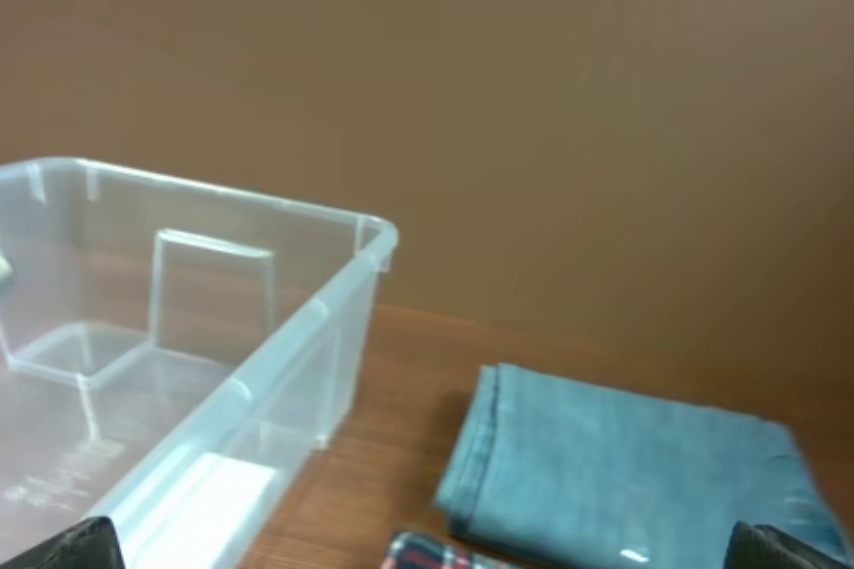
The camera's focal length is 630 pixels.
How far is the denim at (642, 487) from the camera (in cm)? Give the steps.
Physical size: about 22.5 cm
Edge pixels: (461, 436), (850, 547)
Apparent size = sqrt((850 - 461)^2 + (547 - 436)^2) = 405 px
Distance = focal length * physical size / apparent size = 630 * 22.5 / 405 = 35.0 cm
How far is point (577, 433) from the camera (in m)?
0.409
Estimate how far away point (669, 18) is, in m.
0.495
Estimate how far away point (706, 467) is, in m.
0.396
